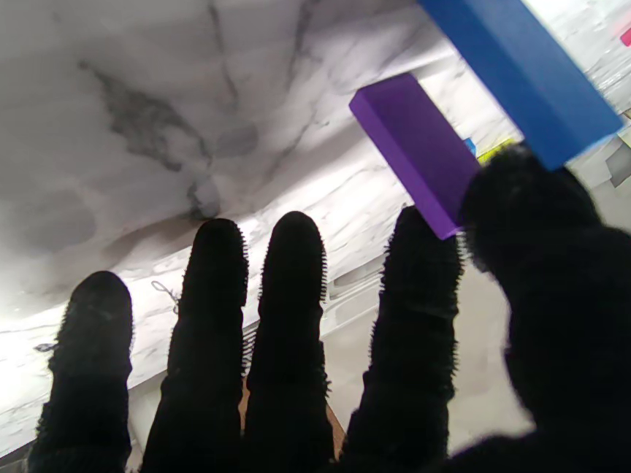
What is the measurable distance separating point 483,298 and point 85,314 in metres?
0.788

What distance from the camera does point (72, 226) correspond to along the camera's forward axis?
8.6 centimetres

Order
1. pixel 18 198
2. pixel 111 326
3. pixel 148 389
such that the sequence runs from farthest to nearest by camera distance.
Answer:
pixel 148 389 > pixel 111 326 > pixel 18 198

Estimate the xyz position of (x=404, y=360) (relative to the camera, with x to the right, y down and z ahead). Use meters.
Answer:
(0.022, 0.031, 0.104)

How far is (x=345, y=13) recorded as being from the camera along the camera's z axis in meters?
0.075

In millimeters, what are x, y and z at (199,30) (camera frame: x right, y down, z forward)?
(-18, -31, 58)

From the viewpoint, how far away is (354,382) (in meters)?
0.644

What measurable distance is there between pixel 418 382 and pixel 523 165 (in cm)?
5.8

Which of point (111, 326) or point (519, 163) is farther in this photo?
point (111, 326)

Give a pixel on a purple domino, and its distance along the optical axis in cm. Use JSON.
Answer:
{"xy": [415, 150], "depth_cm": 10.3}

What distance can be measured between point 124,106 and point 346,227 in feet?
0.758

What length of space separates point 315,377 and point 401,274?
3.5 cm

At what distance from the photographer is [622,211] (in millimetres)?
969

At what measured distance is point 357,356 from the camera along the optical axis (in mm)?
665

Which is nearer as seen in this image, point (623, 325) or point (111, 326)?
point (623, 325)

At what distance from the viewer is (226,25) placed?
0.200ft

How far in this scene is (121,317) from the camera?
96mm

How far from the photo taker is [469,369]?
2.319 feet

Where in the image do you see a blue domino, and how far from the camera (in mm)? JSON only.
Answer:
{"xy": [516, 62], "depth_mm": 74}
